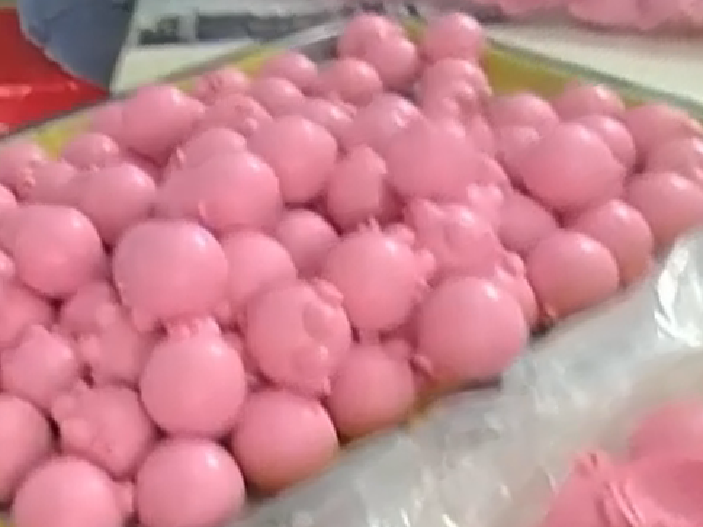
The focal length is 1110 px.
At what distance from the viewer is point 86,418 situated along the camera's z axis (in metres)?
0.30

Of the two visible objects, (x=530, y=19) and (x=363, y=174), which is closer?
(x=363, y=174)

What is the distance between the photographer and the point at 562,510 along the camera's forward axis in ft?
0.95

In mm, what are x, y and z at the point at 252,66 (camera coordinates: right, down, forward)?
(-48, -96, 538)

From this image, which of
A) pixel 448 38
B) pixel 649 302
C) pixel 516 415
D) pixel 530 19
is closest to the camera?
pixel 516 415

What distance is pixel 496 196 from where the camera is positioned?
1.265 ft

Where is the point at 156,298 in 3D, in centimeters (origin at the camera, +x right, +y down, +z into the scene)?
(-5.5, 1.0, 31.0)

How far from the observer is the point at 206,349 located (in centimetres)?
30.6

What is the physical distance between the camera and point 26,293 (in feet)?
1.16

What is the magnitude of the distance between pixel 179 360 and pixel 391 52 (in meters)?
0.29

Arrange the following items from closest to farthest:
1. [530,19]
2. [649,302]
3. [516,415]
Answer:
[516,415] < [649,302] < [530,19]

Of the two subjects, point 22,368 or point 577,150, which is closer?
point 22,368

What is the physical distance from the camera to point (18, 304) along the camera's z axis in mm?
346

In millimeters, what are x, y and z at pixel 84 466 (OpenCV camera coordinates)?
(-71, 55, 292)

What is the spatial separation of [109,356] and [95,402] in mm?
18

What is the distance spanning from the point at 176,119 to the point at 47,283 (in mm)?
107

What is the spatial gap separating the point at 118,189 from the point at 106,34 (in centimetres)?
94.2

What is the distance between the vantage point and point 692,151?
447 mm

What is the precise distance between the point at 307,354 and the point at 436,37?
262 millimetres

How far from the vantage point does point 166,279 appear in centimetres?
30.9

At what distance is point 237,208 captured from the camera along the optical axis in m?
0.34

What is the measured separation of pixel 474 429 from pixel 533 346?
51 mm

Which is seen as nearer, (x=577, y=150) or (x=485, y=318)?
(x=485, y=318)
